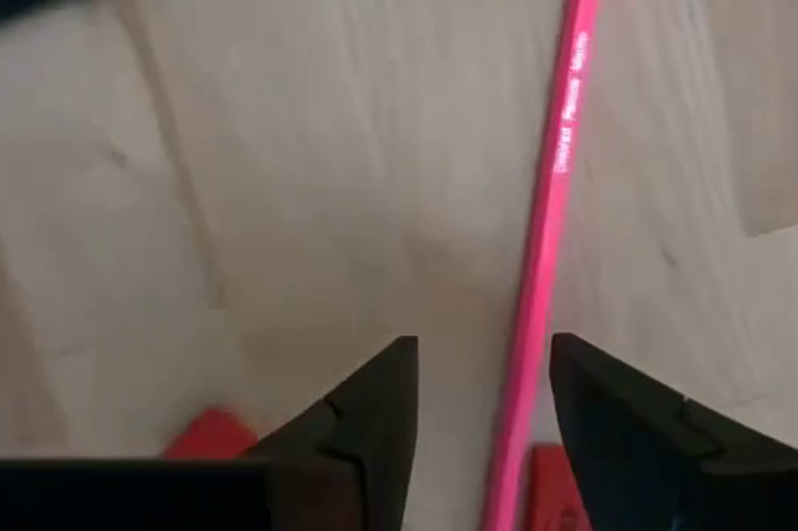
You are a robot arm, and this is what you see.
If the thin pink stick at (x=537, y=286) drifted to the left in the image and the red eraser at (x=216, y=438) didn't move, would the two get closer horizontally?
yes
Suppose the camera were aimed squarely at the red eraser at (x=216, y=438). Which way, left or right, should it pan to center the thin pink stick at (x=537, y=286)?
right
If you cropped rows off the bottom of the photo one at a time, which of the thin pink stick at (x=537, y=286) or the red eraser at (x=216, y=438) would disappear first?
the red eraser
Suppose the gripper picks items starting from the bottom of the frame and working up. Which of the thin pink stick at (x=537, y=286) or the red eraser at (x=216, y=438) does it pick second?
the thin pink stick
